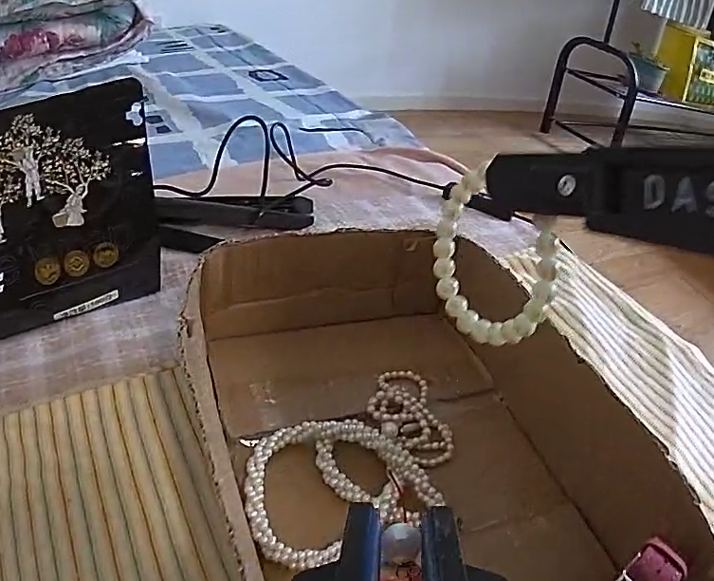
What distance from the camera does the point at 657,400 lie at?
0.33m

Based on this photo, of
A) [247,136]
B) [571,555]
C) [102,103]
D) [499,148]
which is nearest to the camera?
[571,555]

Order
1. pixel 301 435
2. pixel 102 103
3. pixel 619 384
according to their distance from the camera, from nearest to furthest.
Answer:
pixel 301 435 < pixel 102 103 < pixel 619 384

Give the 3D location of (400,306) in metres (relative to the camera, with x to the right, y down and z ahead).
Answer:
(0.027, 0.010, 0.368)

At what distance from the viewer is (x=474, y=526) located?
246 millimetres

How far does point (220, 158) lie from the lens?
0.57m

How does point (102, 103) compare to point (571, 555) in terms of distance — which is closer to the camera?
point (571, 555)

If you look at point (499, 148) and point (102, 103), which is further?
point (499, 148)

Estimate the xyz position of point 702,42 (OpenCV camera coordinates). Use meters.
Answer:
(1.198, -0.940, 1.697)

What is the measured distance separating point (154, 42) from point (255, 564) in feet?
4.24

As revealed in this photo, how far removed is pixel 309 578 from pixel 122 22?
3.579 ft

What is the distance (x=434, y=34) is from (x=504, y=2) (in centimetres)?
29.2

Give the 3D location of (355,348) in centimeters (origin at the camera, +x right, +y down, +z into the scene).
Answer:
(-0.1, 3.4, 34.1)

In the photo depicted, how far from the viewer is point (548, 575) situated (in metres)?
0.23

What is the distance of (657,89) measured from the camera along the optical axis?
1754mm

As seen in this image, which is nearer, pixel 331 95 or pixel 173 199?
pixel 173 199

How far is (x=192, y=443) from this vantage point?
0.905 feet

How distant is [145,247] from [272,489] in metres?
0.18

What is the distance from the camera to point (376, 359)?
33.4cm

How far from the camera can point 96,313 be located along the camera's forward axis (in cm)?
35.6

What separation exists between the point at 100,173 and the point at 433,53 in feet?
5.64

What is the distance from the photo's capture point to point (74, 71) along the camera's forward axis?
92.9cm

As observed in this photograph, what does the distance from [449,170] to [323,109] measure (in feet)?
0.89
